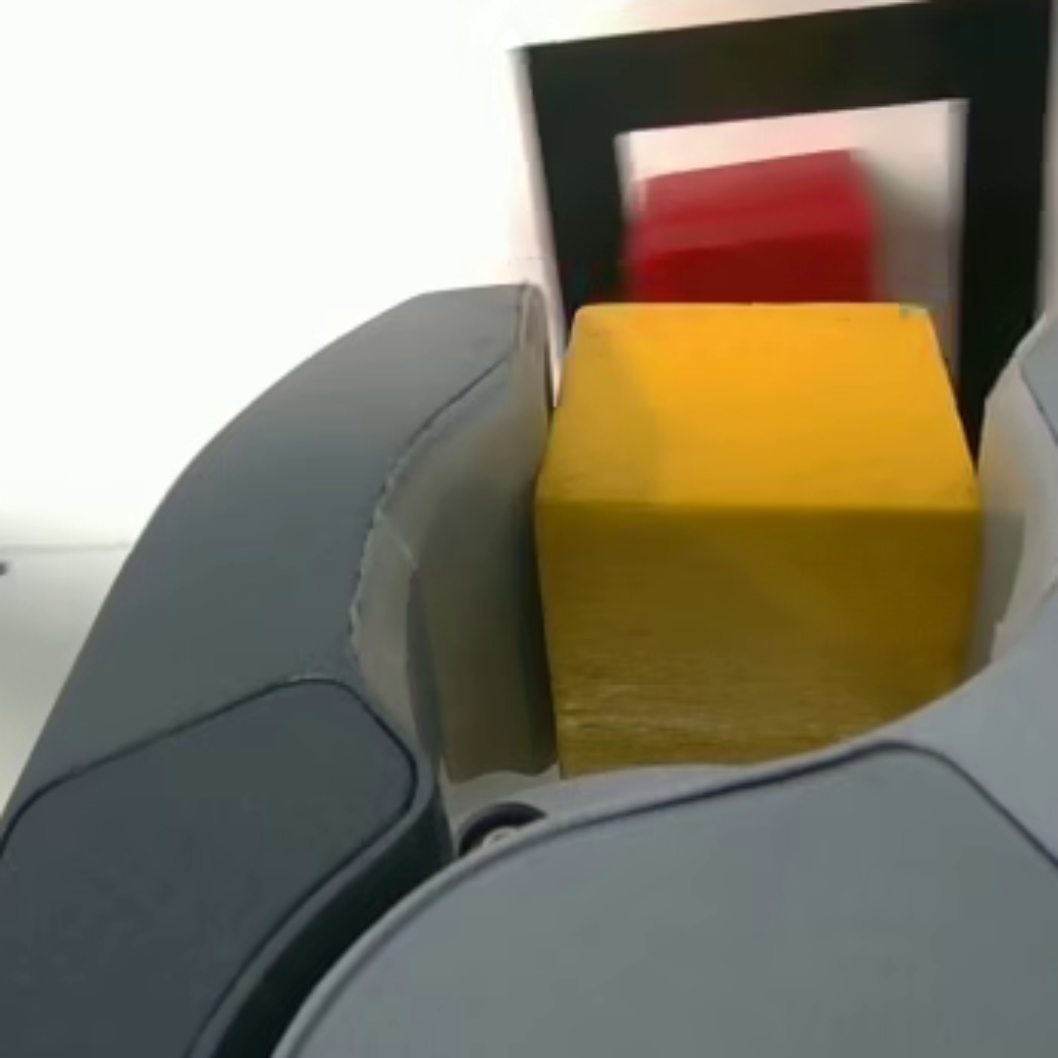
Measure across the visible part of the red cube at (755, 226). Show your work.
Real size ≈ 4.1 cm
Opposite edges: (631, 226), (876, 226)
Apparent size = 876 - 631 = 245 px
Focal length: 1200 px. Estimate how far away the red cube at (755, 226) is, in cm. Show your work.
Depth = focal length * real size / apparent size = 1200 * 4.1 / 245 = 20.1 cm
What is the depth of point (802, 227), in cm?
19.3
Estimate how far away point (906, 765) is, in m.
0.062
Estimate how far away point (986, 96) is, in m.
0.216
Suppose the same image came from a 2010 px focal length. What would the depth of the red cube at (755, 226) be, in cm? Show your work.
Depth = focal length * real size / apparent size = 2010 * 4.1 / 245 = 33.6 cm
